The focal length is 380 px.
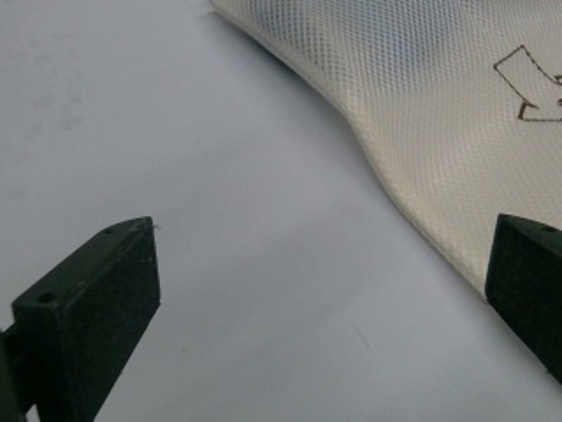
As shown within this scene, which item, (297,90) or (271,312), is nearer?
(271,312)

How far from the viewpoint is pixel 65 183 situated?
21.7 cm

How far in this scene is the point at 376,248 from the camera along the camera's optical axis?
200 mm

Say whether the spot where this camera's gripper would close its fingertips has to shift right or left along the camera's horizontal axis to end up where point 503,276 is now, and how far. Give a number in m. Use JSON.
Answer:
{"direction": "right", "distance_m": 0.044}

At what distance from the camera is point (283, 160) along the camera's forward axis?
8.95 inches

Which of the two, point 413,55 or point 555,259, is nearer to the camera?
point 555,259

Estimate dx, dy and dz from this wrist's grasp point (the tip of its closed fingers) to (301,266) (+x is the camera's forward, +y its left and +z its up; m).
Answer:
(0.080, 0.000, -0.021)

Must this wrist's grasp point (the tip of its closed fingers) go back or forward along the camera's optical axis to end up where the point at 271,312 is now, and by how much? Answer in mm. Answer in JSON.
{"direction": "forward", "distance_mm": 69}

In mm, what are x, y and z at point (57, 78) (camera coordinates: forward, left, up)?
(261, 154, 91)

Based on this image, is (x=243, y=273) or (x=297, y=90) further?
(x=297, y=90)

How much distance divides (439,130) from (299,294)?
0.435 feet

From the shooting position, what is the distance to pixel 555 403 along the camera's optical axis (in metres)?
0.164

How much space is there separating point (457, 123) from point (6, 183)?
270 millimetres

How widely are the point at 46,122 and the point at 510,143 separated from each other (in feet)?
0.951

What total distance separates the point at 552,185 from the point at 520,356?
9.8 centimetres

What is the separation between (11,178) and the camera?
219mm

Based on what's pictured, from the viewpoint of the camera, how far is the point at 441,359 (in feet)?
0.565

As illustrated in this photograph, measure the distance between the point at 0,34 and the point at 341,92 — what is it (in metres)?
0.262

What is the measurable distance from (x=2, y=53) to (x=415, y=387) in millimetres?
339

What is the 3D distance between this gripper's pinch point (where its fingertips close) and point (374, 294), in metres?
0.088

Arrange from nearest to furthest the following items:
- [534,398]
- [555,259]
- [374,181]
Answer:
[555,259], [534,398], [374,181]

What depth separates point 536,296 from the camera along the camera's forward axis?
0.081 m

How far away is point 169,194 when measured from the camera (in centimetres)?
21.5

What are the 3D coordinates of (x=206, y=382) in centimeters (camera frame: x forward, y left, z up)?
(16.6, 3.3, -7.5)

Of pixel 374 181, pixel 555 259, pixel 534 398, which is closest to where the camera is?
pixel 555 259

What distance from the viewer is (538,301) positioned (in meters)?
0.081

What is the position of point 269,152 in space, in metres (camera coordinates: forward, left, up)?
(0.231, 0.007, 0.035)
